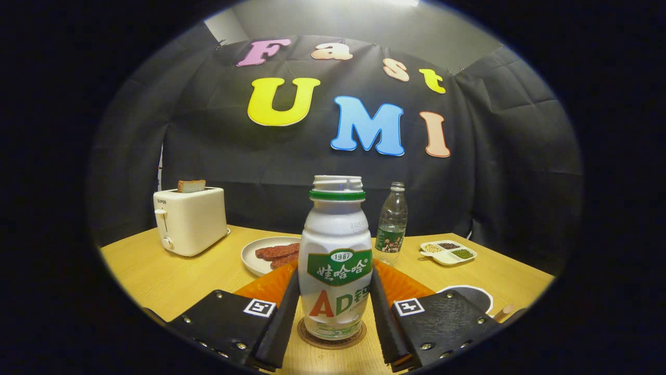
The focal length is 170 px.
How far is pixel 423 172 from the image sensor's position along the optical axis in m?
0.700

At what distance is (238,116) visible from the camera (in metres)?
0.544

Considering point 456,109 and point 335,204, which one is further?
point 456,109

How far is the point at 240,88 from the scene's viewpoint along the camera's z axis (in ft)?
1.711

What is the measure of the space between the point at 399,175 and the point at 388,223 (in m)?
0.410

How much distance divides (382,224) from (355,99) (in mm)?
598

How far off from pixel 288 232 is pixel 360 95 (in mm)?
724

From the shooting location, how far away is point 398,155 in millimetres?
676

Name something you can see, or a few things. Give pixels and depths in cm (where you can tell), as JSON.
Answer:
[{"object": "cup", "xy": [470, 297]}, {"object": "bottle", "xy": [336, 239], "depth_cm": 9.8}, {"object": "coaster", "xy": [332, 345]}]

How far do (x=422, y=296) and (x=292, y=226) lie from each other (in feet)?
2.000

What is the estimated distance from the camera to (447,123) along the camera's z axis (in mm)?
712

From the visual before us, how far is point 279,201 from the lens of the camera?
0.618m

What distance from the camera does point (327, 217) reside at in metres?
0.102

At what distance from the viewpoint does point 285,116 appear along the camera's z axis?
22.99 inches

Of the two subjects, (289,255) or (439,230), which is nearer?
(289,255)

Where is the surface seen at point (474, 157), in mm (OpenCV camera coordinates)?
(752, -236, 708)

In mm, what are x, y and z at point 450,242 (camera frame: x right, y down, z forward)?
(367, 182, 453)

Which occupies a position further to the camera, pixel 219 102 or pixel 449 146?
pixel 449 146
